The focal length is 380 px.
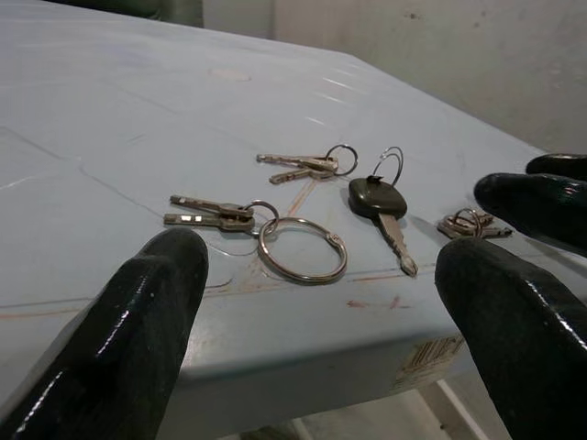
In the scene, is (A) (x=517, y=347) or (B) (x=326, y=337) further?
(B) (x=326, y=337)

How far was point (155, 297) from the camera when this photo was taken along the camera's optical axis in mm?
68

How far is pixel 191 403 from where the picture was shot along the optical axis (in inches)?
4.56

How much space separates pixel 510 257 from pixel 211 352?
0.300 ft

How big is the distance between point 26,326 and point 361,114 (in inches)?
14.86

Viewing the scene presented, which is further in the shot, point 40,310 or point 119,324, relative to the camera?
point 40,310

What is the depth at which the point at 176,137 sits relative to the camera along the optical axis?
0.258 metres

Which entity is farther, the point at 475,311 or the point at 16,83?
the point at 16,83

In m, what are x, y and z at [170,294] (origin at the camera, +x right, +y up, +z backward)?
(-0.026, -0.016, -0.074)

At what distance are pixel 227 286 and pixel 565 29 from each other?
92.0 centimetres

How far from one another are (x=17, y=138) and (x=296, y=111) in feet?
0.781

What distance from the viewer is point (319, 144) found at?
0.306 meters

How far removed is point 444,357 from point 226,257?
10.4 centimetres

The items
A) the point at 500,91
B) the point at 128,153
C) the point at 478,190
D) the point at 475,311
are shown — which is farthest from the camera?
the point at 500,91

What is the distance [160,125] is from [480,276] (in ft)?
0.815

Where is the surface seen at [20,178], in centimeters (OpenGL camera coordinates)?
(-13.5, 1.9, -17.9)

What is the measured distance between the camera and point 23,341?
0.109 m

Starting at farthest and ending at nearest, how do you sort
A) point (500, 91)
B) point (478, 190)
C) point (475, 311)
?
point (500, 91) → point (478, 190) → point (475, 311)

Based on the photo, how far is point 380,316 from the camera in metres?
0.152

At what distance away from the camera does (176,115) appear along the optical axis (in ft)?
0.976

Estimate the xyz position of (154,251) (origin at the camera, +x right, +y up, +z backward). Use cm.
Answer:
(-3.2, -0.8, -8.3)

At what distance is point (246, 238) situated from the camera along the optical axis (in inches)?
6.92

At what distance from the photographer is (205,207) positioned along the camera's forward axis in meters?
0.186
